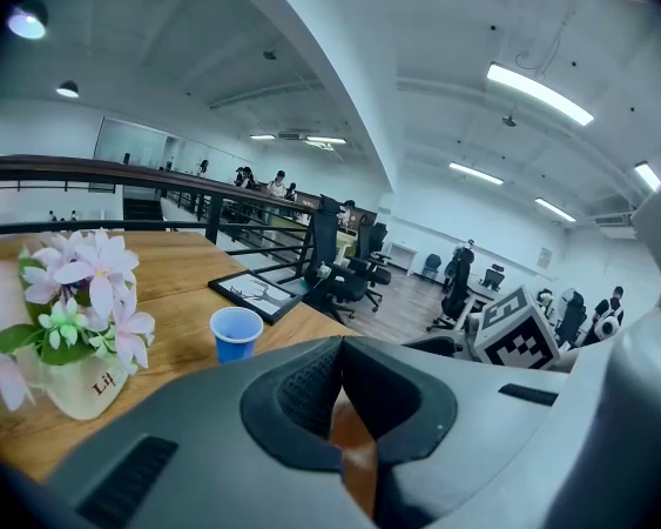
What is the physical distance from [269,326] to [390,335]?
1.825 m

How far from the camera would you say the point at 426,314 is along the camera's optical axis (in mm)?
2669

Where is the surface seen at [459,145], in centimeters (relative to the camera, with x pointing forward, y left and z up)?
(296.5, -293.9, 269.0)

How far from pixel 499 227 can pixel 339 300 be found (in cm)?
533.9

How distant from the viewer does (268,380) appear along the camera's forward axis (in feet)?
0.205

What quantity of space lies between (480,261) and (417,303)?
3.024 m

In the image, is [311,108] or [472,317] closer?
[472,317]

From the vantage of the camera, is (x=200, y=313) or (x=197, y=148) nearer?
(x=200, y=313)

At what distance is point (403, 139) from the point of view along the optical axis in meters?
3.549

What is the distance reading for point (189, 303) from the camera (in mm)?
323

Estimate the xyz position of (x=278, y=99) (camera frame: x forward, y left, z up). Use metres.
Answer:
(3.145, 1.274, 3.877)

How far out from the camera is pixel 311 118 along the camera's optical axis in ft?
12.267

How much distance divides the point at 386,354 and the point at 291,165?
20.697ft

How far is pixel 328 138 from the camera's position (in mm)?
4090

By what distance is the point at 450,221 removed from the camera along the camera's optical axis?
436.2 centimetres

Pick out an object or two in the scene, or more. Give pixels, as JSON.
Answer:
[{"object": "vase", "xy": [78, 389]}, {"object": "distant figures", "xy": [277, 182]}]

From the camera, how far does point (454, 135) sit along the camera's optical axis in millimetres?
2736

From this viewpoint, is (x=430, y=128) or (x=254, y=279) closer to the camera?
(x=254, y=279)
